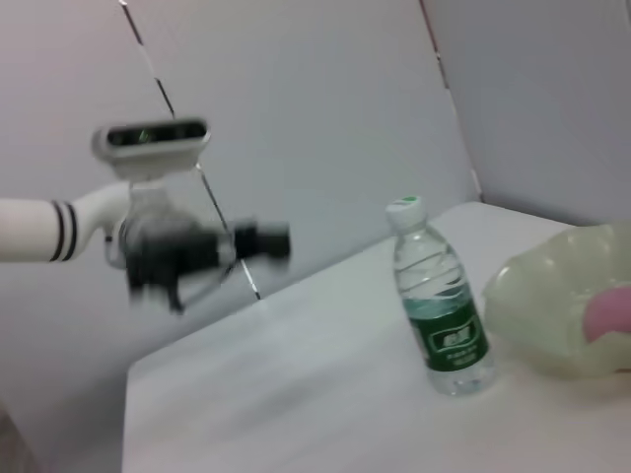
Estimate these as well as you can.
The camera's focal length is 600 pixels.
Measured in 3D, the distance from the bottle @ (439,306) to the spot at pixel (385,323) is 21.4 centimeters.
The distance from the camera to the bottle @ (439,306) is 49.7 centimeters.
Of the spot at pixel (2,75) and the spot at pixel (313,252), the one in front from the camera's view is the spot at pixel (2,75).
